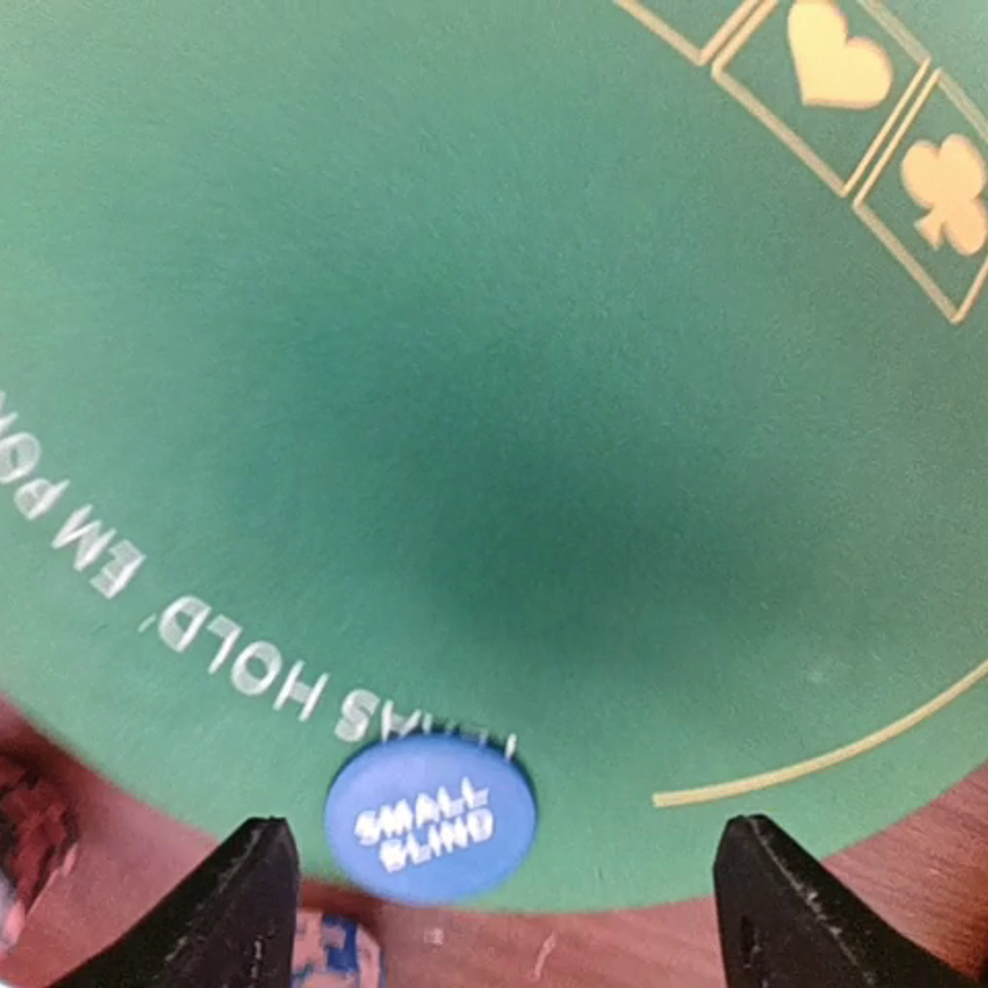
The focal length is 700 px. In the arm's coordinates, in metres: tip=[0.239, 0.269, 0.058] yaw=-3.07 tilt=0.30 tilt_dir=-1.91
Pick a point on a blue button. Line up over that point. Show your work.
Blue button: pixel (429, 814)
Spot straight below the gripper: (475, 705)
Error right in the picture ≈ -0.011 m
Error up in the picture ≈ -0.026 m
Picture right, in the arm's axes = (cos(yaw), sin(yaw)) = (cos(-3.07), sin(-3.07)) = (-0.997, -0.072)
Picture up, in the arm's axes = (-sin(yaw), cos(yaw)) = (0.072, -0.997)
Move = error right × picture right + error up × picture up = -0.011 × (-0.997, -0.072) + (-0.026) × (0.072, -0.997) = (0.009, 0.027) m
Target = tip + move = (0.239, 0.269) + (0.009, 0.027) = (0.248, 0.296) m
Distance to move = √(0.009² + 0.027²) = 0.028 m
Already lined up (within 0.02 m)? 0.028 ≥ 0.02, so no
